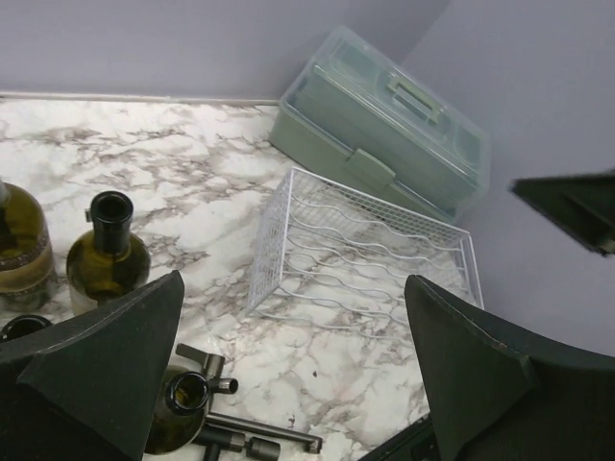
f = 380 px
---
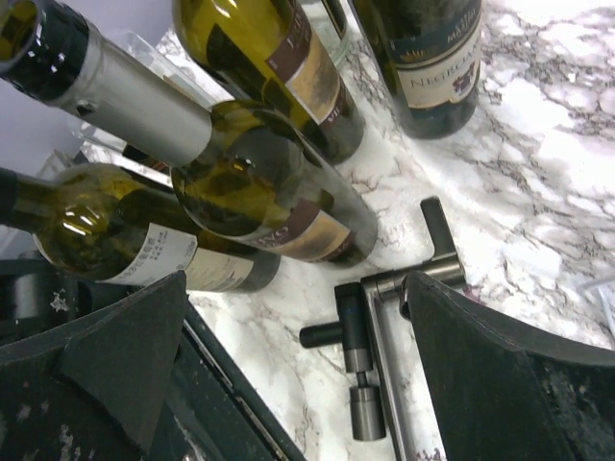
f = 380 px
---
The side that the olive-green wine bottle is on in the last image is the left.
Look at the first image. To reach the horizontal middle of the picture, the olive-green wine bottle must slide right.
